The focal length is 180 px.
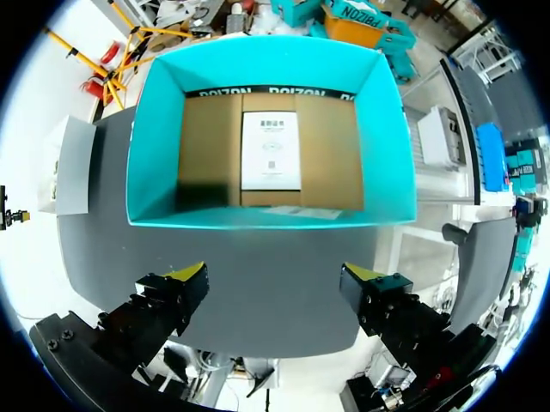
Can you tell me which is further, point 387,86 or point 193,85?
point 193,85

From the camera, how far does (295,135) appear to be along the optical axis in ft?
1.13

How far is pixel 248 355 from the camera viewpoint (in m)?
0.35

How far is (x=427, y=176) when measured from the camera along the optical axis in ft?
3.33

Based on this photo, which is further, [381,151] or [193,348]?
[193,348]

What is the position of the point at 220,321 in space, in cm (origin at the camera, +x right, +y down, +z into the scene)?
(-13.4, 27.8, 35.0)

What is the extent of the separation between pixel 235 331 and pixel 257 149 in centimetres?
41.9

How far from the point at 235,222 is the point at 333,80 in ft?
1.05

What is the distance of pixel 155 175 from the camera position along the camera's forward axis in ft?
0.85

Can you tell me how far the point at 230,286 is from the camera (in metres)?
0.35

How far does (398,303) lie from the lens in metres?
0.06

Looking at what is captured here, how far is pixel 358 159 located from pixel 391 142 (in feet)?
0.35

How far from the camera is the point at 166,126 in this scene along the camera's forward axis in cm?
27.6

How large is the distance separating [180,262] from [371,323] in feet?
1.27

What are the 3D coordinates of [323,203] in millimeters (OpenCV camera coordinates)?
(90, 0, 347)

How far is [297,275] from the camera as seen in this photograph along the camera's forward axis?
35.1 cm

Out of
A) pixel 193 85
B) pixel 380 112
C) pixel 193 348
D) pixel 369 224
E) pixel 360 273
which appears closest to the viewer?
pixel 360 273

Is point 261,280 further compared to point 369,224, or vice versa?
point 261,280

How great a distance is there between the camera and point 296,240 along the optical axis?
348 millimetres

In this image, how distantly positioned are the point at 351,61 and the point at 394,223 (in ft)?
0.91

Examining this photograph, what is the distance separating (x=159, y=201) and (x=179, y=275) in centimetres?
24.8

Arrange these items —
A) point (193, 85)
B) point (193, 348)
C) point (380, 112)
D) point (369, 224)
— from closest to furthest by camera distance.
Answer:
1. point (369, 224)
2. point (380, 112)
3. point (193, 85)
4. point (193, 348)

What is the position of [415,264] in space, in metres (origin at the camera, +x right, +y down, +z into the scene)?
(0.533, 0.235, 0.524)
